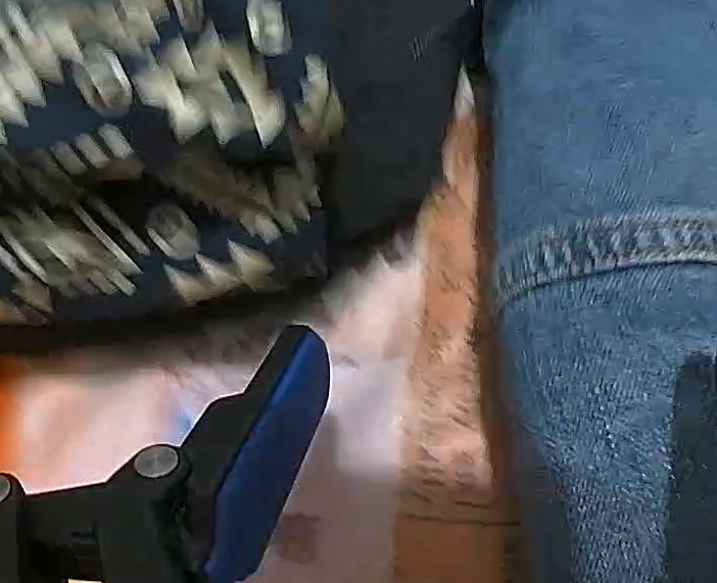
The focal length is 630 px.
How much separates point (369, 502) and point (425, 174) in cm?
10.2

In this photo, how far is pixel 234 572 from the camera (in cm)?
7.5

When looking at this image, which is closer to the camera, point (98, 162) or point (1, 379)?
point (98, 162)

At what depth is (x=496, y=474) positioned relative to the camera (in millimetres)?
174

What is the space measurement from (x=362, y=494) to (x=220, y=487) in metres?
0.111

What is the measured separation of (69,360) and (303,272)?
0.405 ft

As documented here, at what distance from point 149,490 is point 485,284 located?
0.470 feet

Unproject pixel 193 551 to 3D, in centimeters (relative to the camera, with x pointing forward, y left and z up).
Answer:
(7.3, 2.2, -3.3)

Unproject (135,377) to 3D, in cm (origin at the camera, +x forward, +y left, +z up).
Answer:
(22.9, 8.6, -3.5)

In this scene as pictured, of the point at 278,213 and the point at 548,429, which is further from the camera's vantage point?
the point at 278,213

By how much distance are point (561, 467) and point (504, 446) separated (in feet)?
0.167

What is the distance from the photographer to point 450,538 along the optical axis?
0.170 meters

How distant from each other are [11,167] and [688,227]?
5.96 inches

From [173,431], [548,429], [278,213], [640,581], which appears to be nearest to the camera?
[640,581]

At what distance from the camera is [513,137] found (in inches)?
6.38

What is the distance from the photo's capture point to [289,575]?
0.176 meters

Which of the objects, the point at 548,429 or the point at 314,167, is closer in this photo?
the point at 548,429

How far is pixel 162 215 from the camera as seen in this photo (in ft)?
0.507

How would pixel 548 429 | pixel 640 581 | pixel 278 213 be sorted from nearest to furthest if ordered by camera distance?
pixel 640 581 → pixel 548 429 → pixel 278 213

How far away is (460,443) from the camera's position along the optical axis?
0.182 metres

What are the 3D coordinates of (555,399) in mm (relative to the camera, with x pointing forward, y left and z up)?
(133, -42, -25)

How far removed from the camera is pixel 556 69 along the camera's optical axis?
0.159 metres

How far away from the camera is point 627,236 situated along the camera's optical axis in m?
0.134
